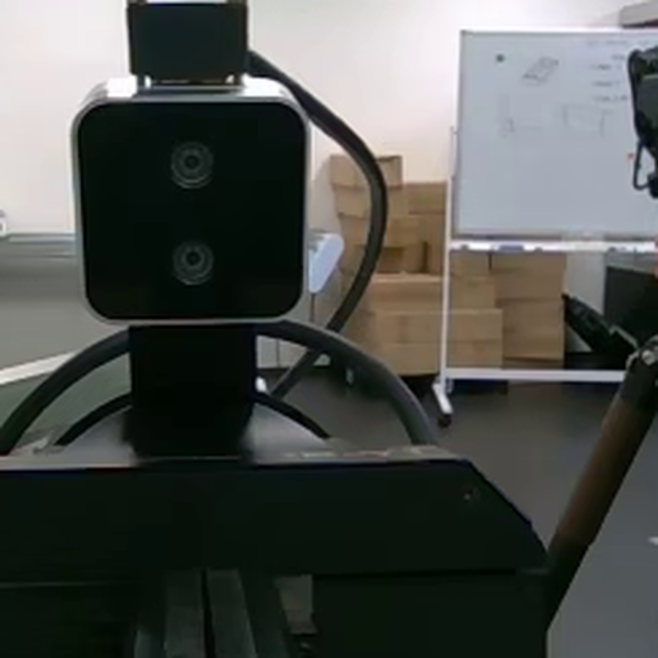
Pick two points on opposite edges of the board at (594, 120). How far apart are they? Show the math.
Actual span ~ 98.1 cm
Edge pixels: (593, 237), (596, 30)
Apparent span = sqrt((596 - 593)**2 + (237 - 30)**2) = 207 px
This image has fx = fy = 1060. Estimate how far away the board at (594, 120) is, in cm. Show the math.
Depth = focal length * actual span / apparent span = 1060 * 98.1 / 207 = 502.3 cm
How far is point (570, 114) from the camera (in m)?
5.051
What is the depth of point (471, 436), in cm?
480.0
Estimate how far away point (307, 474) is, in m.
0.178
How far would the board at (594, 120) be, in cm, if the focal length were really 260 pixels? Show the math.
Depth = focal length * actual span / apparent span = 260 * 98.1 / 207 = 123.2 cm
